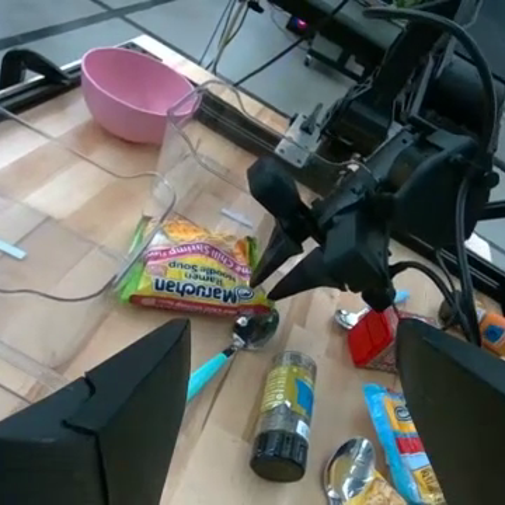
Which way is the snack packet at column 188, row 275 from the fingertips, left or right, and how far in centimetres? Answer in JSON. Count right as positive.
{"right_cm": -7.5}

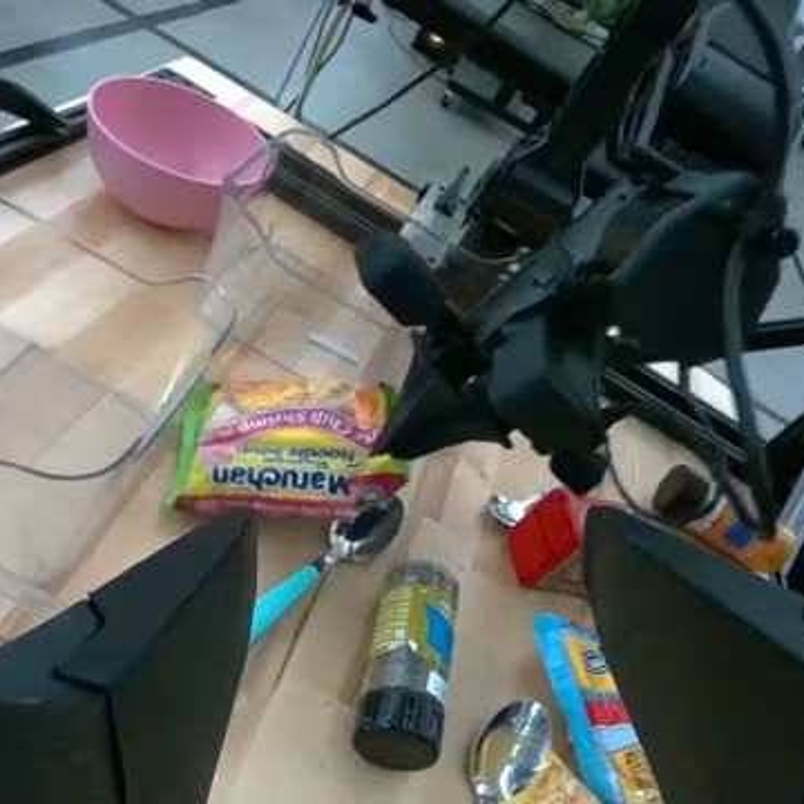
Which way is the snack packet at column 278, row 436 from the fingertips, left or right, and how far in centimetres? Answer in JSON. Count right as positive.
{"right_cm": -6.1}

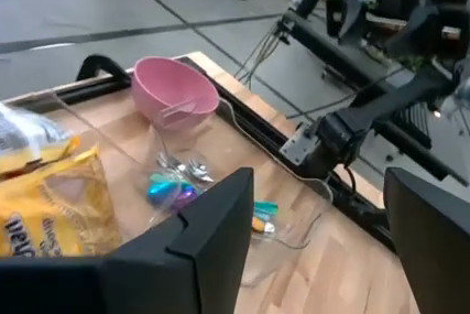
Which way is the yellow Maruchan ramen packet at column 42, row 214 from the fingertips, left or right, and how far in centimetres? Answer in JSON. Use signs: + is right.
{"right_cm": -21.6}

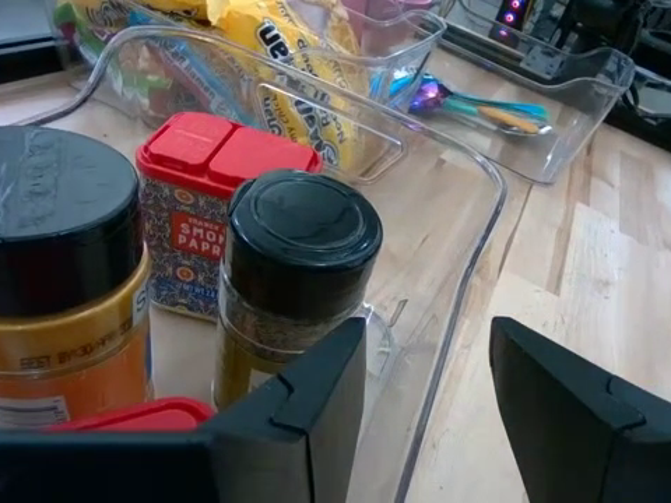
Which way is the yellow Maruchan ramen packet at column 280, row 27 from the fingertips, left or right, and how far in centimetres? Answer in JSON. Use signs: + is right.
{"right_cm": -7.7}

